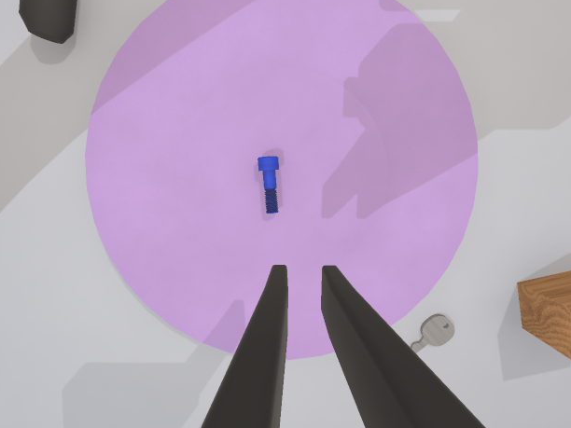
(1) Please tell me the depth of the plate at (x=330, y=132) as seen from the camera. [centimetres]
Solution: About 17.8 centimeters.
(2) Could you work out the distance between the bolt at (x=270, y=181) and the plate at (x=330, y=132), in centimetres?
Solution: About 4.8 centimeters.
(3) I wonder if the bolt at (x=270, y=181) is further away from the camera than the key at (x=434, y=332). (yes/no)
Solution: No.
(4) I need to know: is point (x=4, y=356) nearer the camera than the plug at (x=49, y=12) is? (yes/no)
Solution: No.
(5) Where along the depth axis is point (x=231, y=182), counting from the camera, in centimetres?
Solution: About 18.1 centimeters.
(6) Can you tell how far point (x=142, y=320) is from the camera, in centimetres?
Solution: About 19.8 centimeters.
